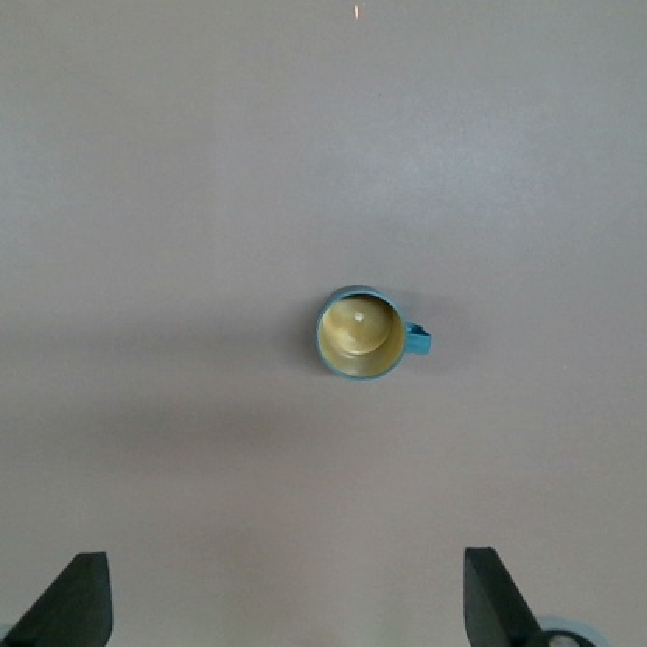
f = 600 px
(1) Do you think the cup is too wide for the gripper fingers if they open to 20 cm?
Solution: No.
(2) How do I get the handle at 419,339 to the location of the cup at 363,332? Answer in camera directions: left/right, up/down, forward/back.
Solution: Left: 5.5 cm, up: 0.8 cm, forward: 2.1 cm.
